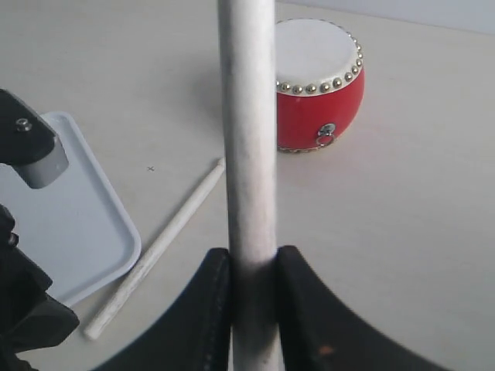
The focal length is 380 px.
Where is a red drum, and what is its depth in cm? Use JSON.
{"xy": [320, 73], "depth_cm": 37.3}
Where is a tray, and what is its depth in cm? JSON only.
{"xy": [76, 231], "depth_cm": 40.2}
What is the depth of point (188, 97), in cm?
51.7
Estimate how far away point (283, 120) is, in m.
0.397
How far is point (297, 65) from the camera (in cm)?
38.1
